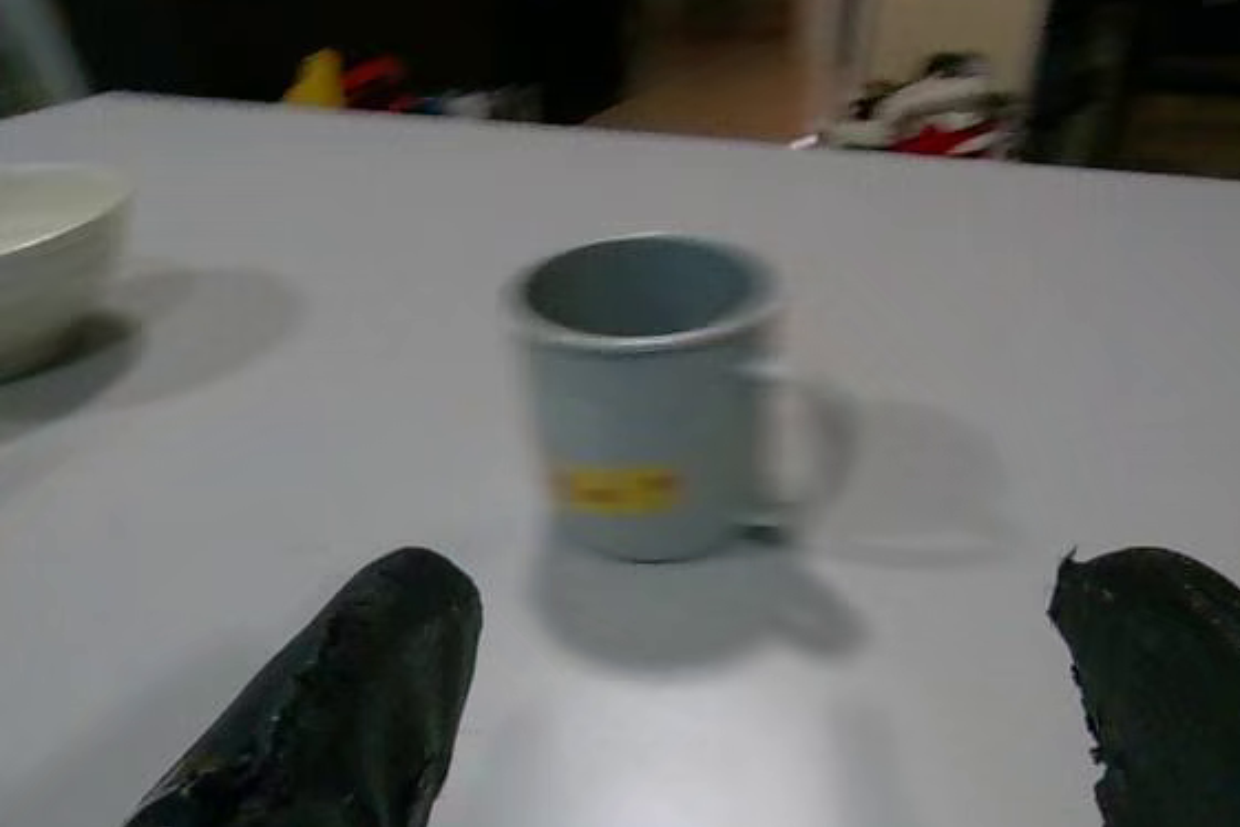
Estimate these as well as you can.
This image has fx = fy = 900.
[INFO] the grey-blue mug len: 105 mm
[INFO] required jaw opening for the grey-blue mug: 70 mm
[INFO] true distance the grey-blue mug located at (615, 359) to the bowl located at (40, 284): 287 mm
